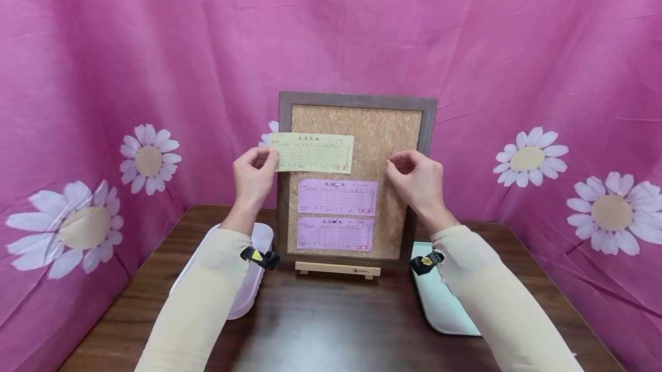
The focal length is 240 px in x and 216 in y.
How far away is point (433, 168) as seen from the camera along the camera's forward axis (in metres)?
0.375

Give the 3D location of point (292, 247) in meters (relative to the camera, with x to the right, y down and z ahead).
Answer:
(-0.076, 0.152, 0.533)

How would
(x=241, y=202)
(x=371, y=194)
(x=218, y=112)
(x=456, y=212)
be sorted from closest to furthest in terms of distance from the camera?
(x=241, y=202), (x=371, y=194), (x=218, y=112), (x=456, y=212)

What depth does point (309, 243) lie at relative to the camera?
531 mm

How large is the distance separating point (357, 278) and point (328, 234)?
14.8 cm

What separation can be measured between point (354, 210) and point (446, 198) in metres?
0.362

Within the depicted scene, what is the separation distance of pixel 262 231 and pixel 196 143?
30.8 cm

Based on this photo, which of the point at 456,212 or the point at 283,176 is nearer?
the point at 283,176

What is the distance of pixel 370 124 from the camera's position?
46.7 cm

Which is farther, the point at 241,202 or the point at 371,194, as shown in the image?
the point at 371,194

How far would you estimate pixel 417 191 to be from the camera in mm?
380

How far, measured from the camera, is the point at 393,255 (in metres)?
0.533

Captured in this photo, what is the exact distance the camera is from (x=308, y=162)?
0.482 metres

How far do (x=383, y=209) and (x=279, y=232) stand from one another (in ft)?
0.769

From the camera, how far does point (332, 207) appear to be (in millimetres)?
509

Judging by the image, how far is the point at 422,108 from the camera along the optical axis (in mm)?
453

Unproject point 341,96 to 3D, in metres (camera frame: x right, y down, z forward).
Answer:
(0.030, -0.191, 0.455)

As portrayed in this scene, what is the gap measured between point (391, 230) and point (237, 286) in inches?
12.76

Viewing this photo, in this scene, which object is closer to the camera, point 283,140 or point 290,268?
point 283,140

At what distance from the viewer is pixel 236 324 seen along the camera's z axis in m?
0.471

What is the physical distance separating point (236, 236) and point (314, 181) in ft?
0.657

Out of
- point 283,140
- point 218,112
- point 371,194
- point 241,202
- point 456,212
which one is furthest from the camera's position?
point 456,212

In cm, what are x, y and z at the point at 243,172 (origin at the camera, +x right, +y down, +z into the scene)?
(-14.0, -2.7, 40.5)
